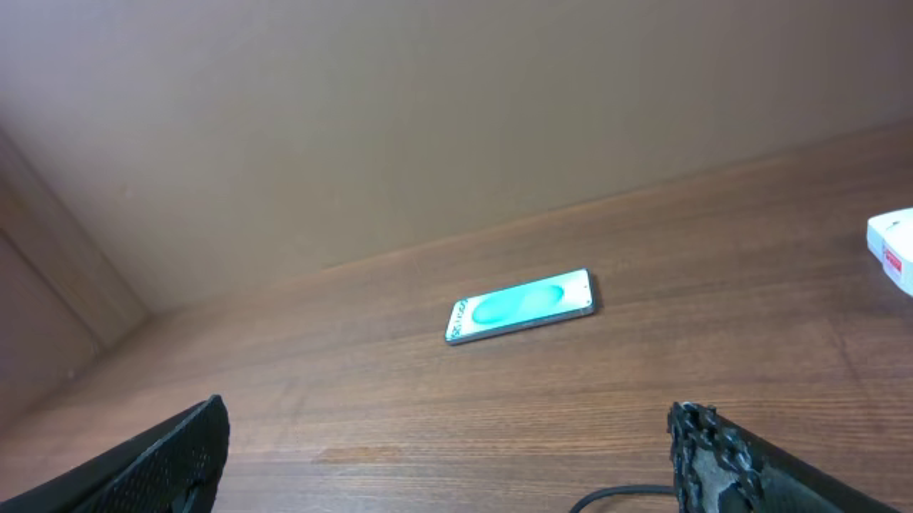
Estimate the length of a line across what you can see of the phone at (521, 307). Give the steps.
Physical size ~ 14.4 cm
Edge pixels: (449, 325), (591, 290)
Apparent size = sqrt((591 - 449)**2 + (325 - 290)**2) = 146 px
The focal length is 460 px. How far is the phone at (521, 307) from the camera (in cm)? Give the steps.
Depth = focal length * physical size / apparent size = 460 * 14.4 / 146 = 45.4 cm
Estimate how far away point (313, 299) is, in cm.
68.8
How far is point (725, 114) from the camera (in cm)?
51.4
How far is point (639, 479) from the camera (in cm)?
26.1
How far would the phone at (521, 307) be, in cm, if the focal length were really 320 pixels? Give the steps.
Depth = focal length * physical size / apparent size = 320 * 14.4 / 146 = 31.6 cm
